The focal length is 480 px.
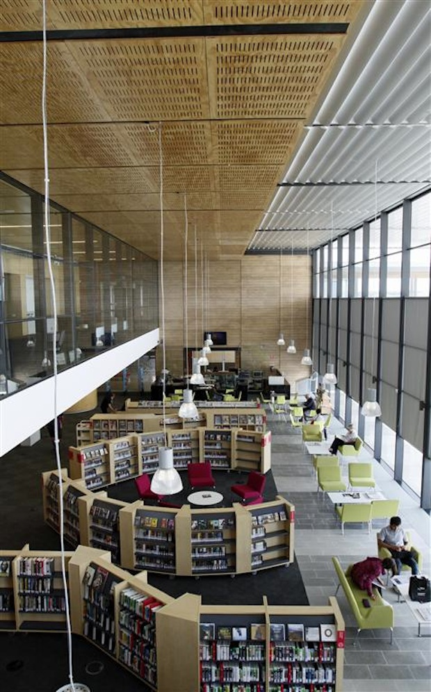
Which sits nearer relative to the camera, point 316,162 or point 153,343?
point 316,162

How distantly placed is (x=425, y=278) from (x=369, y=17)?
21.9ft

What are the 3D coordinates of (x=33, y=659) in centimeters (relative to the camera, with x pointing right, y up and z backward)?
(-225, -386, -586)

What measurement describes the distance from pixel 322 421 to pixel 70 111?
13.7 meters

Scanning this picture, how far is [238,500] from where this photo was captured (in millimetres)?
10500

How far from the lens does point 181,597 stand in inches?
218

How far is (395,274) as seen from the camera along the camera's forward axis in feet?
38.0

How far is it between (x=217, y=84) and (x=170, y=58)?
1.67 ft

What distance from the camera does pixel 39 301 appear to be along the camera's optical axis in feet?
25.9

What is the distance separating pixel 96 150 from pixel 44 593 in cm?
569

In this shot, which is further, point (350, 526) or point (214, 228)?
point (214, 228)

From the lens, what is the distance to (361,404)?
13.9 metres

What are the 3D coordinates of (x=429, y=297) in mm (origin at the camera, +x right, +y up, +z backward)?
(4115, 943, -9156)

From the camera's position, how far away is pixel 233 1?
8.21ft

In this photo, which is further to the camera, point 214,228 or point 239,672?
point 214,228

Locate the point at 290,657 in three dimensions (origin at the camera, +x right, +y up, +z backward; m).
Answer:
(0.82, -3.44, -5.24)

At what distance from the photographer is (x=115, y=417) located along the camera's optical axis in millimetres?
13344

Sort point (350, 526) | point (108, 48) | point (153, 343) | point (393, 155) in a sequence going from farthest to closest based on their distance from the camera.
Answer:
point (153, 343) > point (350, 526) > point (393, 155) > point (108, 48)

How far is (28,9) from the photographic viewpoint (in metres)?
2.54

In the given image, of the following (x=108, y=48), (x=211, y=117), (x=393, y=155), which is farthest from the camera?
(x=393, y=155)

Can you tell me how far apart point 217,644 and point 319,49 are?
18.6 feet

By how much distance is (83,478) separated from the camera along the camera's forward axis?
1071 cm

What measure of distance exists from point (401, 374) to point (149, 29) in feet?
31.1
